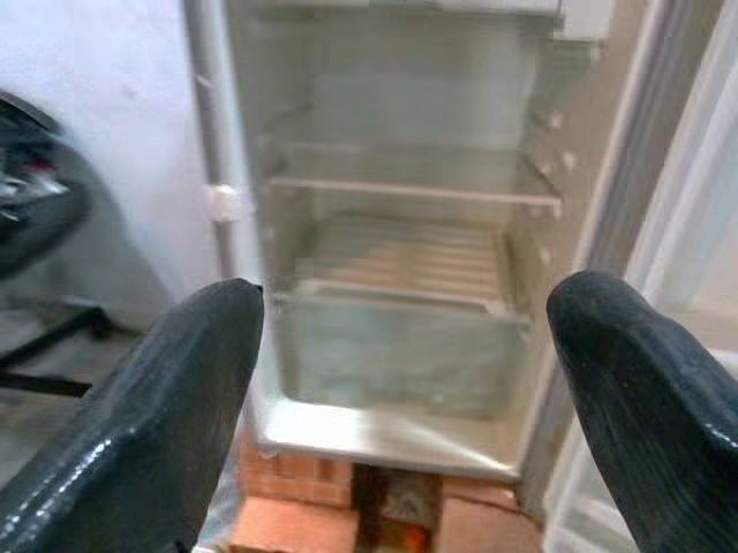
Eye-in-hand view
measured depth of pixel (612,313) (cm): 7.8
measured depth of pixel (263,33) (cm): 51.3
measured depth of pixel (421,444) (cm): 70.4
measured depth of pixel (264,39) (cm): 51.5
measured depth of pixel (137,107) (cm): 91.9
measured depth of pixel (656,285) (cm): 39.5
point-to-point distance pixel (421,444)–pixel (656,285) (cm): 43.1
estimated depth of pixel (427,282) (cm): 66.0
